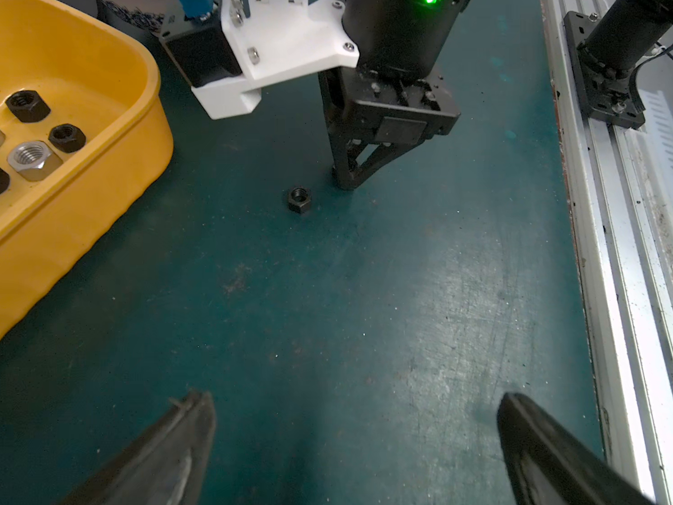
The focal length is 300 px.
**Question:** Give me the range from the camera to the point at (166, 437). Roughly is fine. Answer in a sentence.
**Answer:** The depth of the point at (166, 437) is 80 millimeters.

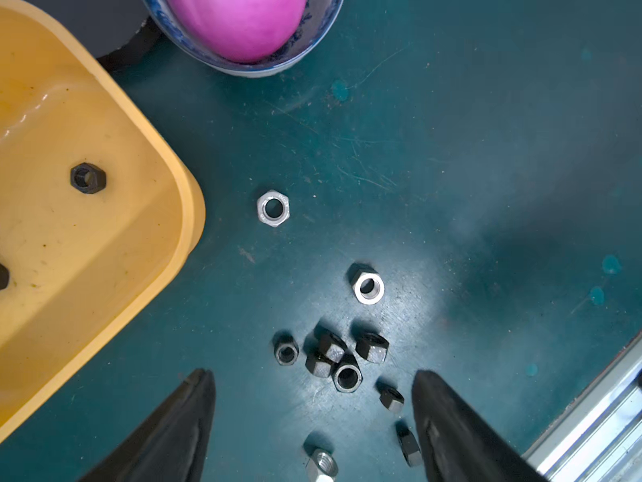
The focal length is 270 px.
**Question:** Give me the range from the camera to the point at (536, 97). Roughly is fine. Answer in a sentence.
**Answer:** The depth of the point at (536, 97) is 221 millimeters.

